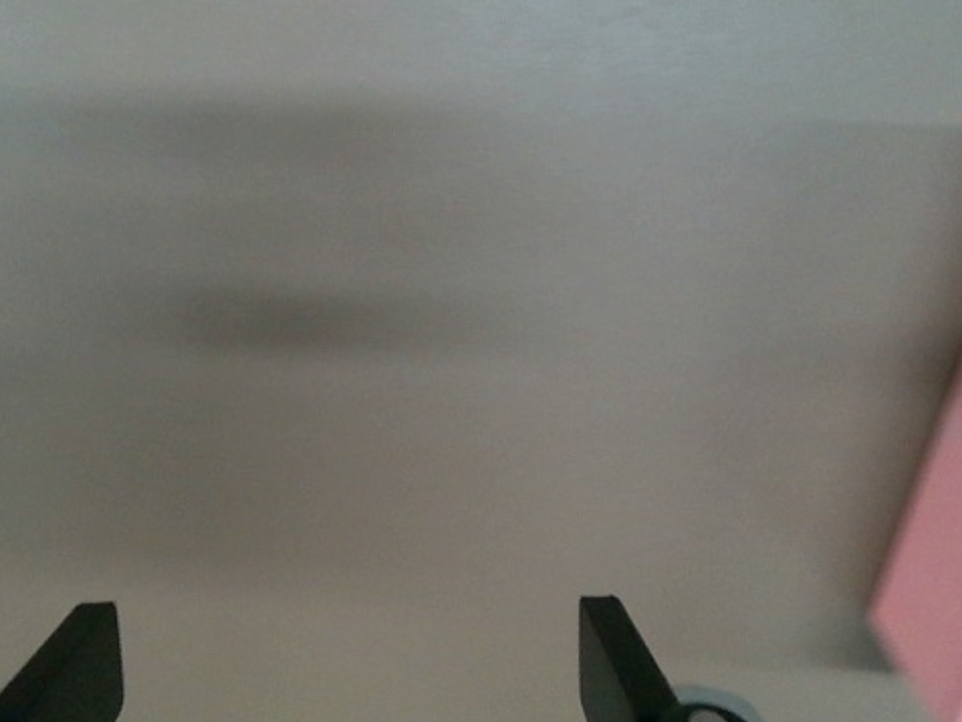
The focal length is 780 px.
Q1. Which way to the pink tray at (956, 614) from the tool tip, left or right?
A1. For the pink tray at (956, 614), it's right.

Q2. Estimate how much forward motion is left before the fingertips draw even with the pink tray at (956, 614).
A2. Looks like 21.8 cm.

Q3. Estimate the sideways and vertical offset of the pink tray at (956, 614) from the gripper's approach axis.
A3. Move 29.6 cm right and 11.5 cm down.

